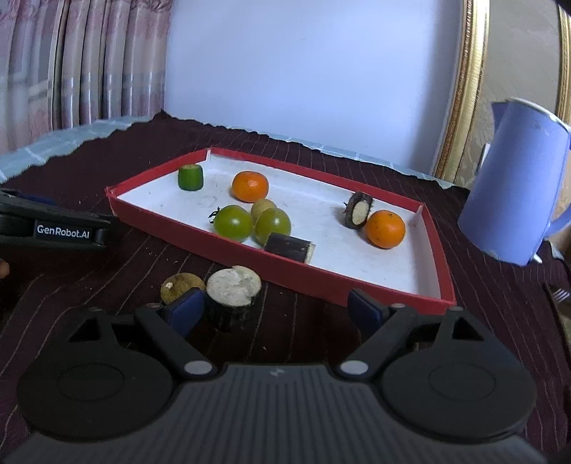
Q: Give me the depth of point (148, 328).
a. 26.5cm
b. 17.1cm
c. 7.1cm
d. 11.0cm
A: c. 7.1cm
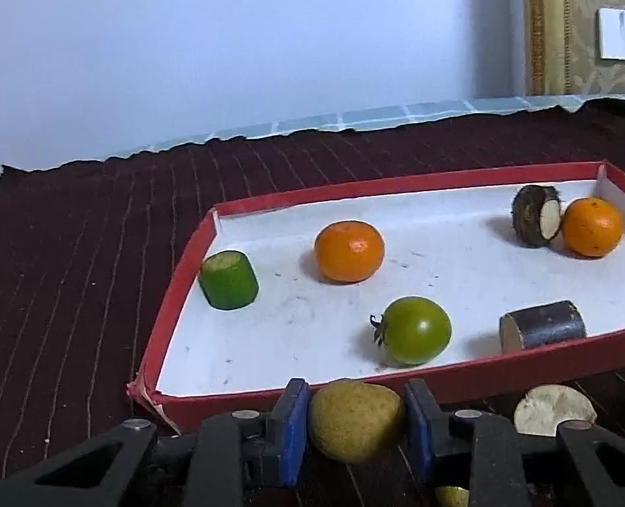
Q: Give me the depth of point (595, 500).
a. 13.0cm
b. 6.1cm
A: b. 6.1cm
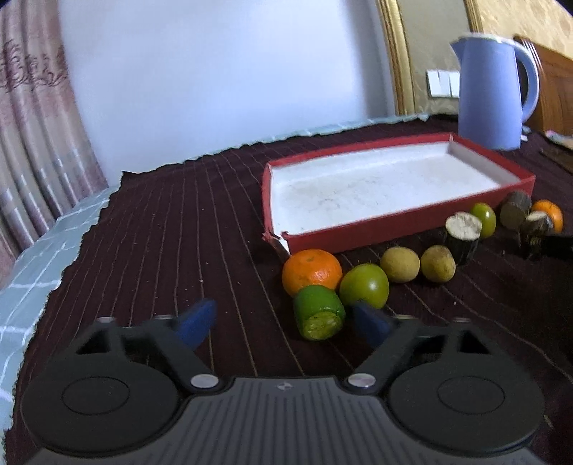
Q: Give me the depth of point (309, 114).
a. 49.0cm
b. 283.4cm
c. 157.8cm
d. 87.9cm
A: d. 87.9cm
